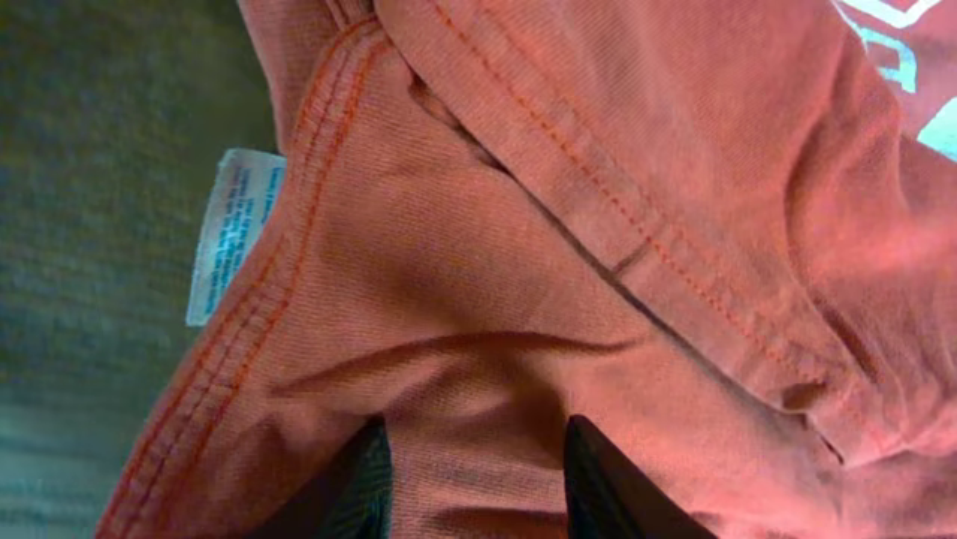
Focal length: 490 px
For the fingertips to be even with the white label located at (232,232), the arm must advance 13 mm.
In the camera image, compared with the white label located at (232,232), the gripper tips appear lower.
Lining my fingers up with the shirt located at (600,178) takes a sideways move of 25 mm right.
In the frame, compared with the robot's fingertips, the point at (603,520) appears lower.
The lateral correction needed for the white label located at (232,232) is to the left.
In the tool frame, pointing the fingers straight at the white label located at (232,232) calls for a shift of 45 mm left and 39 mm up.
